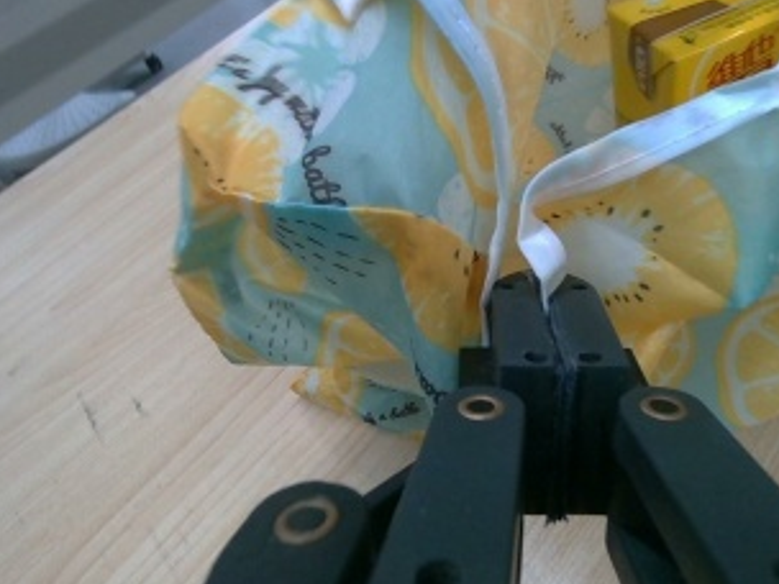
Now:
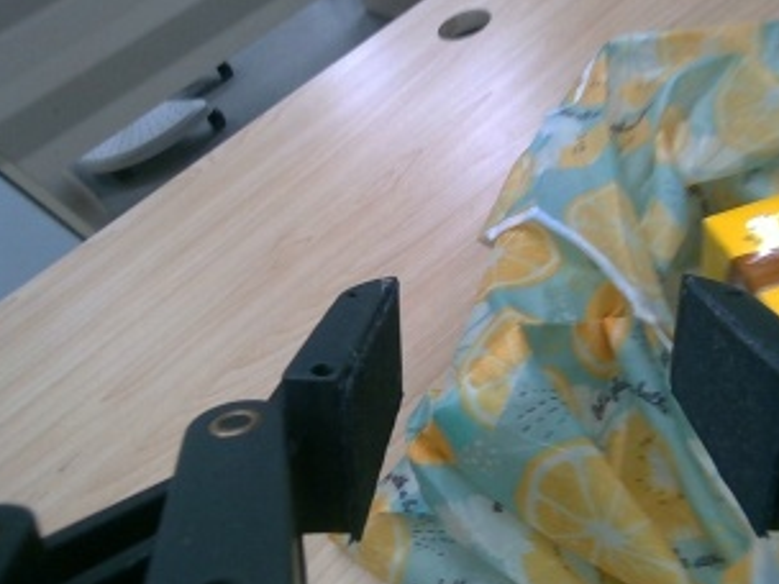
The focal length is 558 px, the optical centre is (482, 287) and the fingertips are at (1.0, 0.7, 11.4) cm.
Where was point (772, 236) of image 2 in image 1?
[663, 6]
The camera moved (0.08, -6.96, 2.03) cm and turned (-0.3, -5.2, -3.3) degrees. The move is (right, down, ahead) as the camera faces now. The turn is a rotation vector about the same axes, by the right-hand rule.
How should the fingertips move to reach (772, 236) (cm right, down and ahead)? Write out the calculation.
Match in image 1: (663, 6)
Lens distortion: small
Without the rotation = (663, 6) rotated by (0.3, 5.2, 3.3) degrees = (738, 5)
Shift in y = 5 - 236 = -231 px
Pixels from centre = 5 - 287 = -282 px
Depth = (focal length × move down - pixels from centre × move ahead) / shift = (558 × (-6.96) - (-282) × 2.03) / (-231) = (-3883.68 - (-572.46)) / (-231) = -3311.22 / (-231) = 14.3 cm
Right of the camera = (x - centre x) × depth / focal length = (772 - 482) × 14.3 / 558 = 7.4 cm
Down from the camera = (y - centre y) × depth / focal length = (236 - 287) × 14.3 / 558 = -1.3 cm
From the fingertips = (right, down, depth) - fingertips = (7.4, -1.3, 14.3) - (1.0, 0.7, 11.4) = (6.4, -2.0, 2.9) cm
Between the fingers? no
